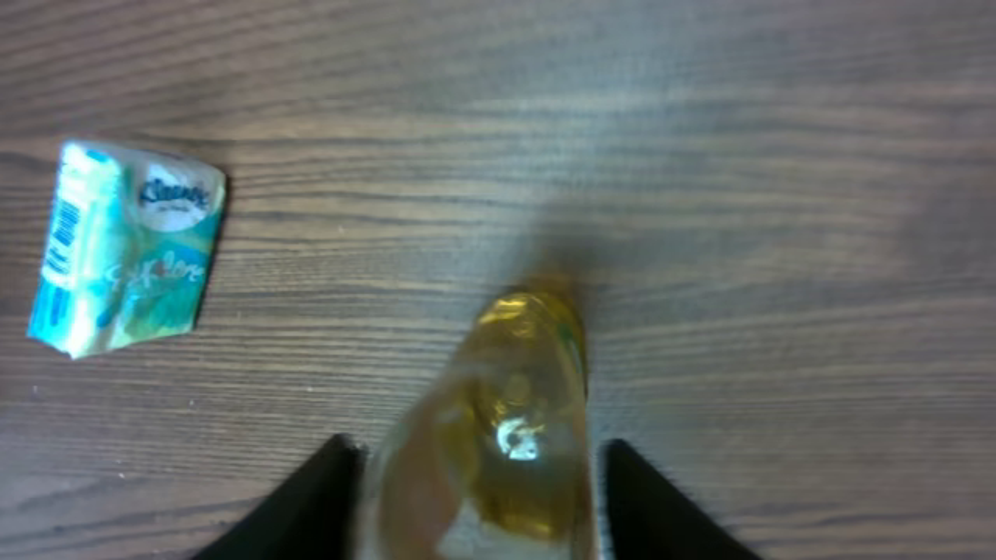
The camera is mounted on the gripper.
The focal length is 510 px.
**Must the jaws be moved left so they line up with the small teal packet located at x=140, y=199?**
yes

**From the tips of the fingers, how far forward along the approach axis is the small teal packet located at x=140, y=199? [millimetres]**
98 millimetres

